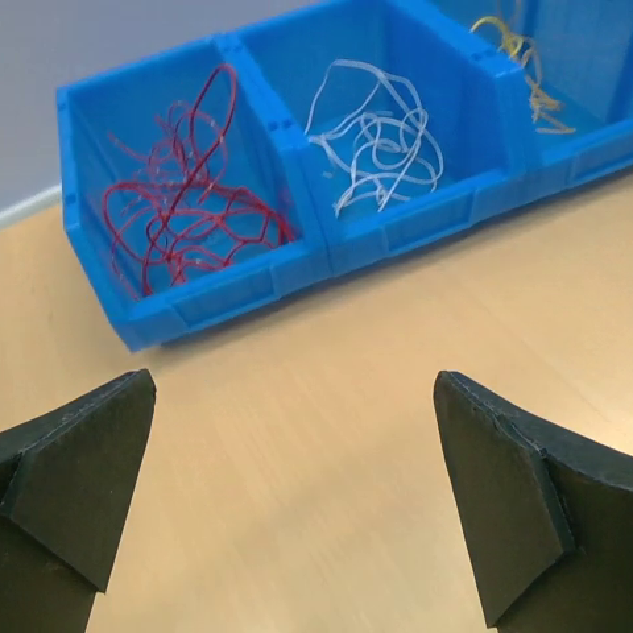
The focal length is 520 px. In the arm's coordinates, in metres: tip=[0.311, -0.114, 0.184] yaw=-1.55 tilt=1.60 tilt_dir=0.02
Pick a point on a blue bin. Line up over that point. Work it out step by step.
Blue bin: pixel (624, 60)
Spot straight below the gripper: (364, 557)
Gap right in the image ≈ 0.244 m
Gap up in the image ≈ 0.348 m
Image right, in the arm's axes = (cos(yaw), sin(yaw)) = (cos(-1.55), sin(-1.55)) = (0.021, -1.000)
Image up, in the arm's axes = (-sin(yaw), cos(yaw)) = (1.000, 0.021)
Move = gap right · image right + gap up · image up = 0.244 · (0.021, -1.000) + 0.348 · (1.000, 0.021) = (0.353, -0.237) m
Target = tip + move = (0.311, -0.114) + (0.353, -0.237) = (0.664, -0.351) m
Distance to move = √(0.353² + (-0.237)²) = 0.425 m
Already lined up (within 0.02 m)? 0.425 ≥ 0.02, so no
